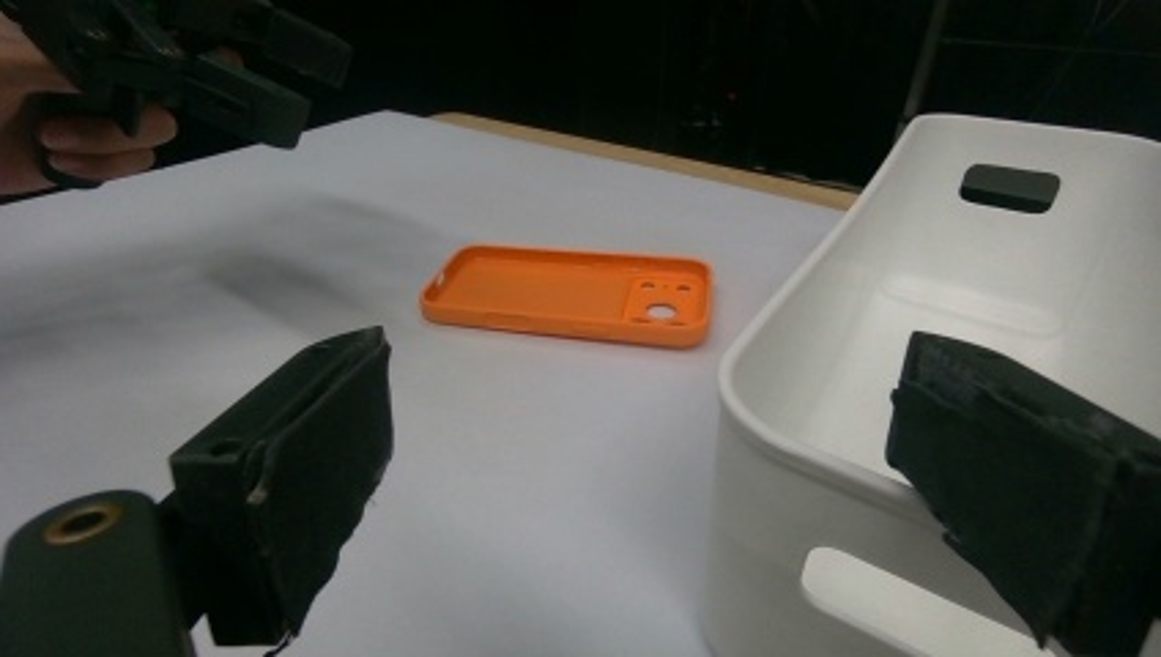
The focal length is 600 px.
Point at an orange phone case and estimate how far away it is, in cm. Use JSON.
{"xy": [617, 297], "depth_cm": 33.0}
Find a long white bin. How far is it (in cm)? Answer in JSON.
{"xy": [1025, 283], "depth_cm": 30.2}
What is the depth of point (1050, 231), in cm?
29.0
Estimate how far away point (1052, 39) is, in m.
1.415
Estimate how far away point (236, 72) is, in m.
0.227
